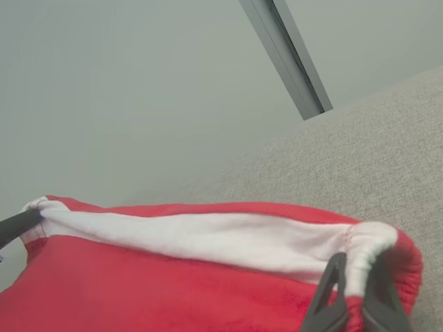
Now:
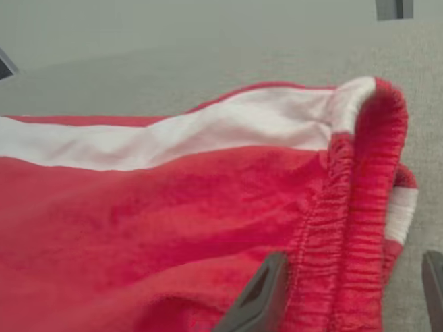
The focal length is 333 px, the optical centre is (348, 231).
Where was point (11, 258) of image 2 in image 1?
out of view
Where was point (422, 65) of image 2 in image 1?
[307, 166]
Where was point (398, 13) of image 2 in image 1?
[319, 105]
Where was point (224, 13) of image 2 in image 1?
[170, 154]
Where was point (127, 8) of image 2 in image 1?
[86, 176]
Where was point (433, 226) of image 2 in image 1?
out of view
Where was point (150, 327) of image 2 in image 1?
out of view
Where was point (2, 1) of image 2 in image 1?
out of view
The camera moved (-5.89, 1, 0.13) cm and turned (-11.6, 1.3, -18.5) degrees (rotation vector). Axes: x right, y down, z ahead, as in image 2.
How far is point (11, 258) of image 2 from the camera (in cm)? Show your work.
In image 1: out of view, so can't triangulate
Estimated depth: about 13.6 cm
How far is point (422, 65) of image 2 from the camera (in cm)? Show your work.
In image 1: (307, 166)
Lens distortion: small
Corrected for the turn = (307, 166) rotated by (11.6, -1.3, 18.5) degrees = (332, 81)
Shift in x = 332 - 422 = -90 px
Pixels from centre = 332 - 348 = -16 px
Depth = (focal length * move right - pixels from centre * move ahead) / shift = (333 * (-5.89) - (-16) * 0.13) / (-90) = (-1961.37 - (-2.08)) / (-90) = -1959.29 / (-90) = 21.8 cm
